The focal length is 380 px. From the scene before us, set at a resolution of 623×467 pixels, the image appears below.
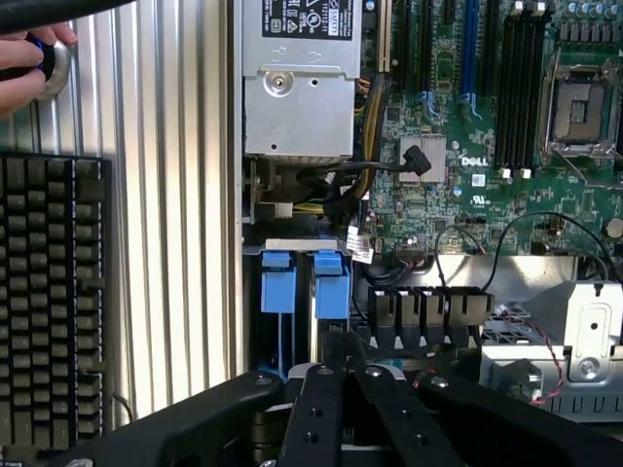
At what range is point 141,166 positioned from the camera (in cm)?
38.4

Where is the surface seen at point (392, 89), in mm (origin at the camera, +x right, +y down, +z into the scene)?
(78, -142, 364)

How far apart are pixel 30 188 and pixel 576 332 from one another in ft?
1.650

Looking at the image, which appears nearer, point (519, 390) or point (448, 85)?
point (519, 390)

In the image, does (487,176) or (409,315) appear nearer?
(409,315)

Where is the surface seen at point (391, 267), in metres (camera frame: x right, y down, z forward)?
(0.082, 0.030, 0.390)

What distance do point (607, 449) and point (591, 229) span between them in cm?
39.5

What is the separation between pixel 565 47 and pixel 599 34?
3.4 centimetres

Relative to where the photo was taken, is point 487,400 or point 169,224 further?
point 169,224

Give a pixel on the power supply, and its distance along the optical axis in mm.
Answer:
[297,98], 219 mm

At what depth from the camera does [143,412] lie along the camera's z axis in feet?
1.382

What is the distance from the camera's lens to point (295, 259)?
25.1 centimetres

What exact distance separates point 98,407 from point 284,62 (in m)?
0.379

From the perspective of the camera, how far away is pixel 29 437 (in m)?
0.382

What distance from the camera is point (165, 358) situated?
1.355 feet

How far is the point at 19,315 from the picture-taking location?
368 mm

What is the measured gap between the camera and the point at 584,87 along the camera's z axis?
37.1 cm

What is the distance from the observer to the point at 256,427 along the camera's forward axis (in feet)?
0.326
